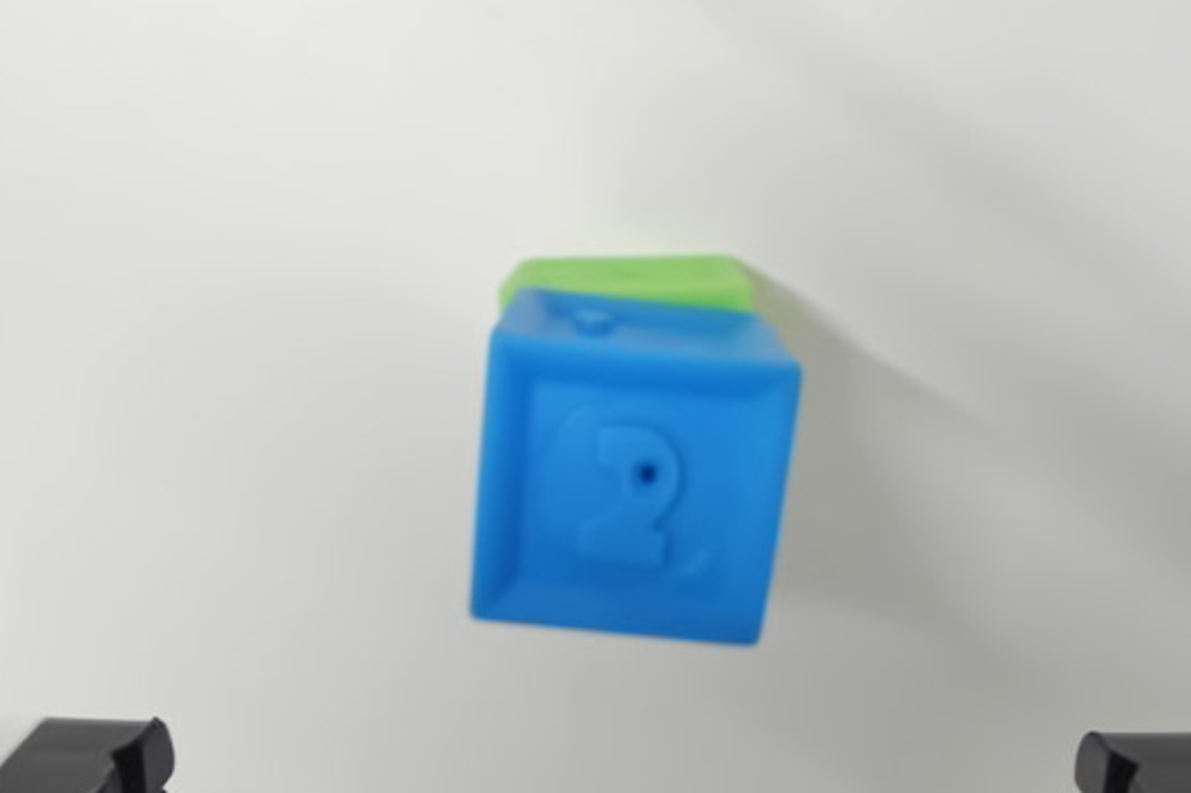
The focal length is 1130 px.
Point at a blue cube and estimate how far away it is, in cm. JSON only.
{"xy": [637, 438], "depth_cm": 19.4}
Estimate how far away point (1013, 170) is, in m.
0.282
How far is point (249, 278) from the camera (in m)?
0.287
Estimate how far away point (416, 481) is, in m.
0.303
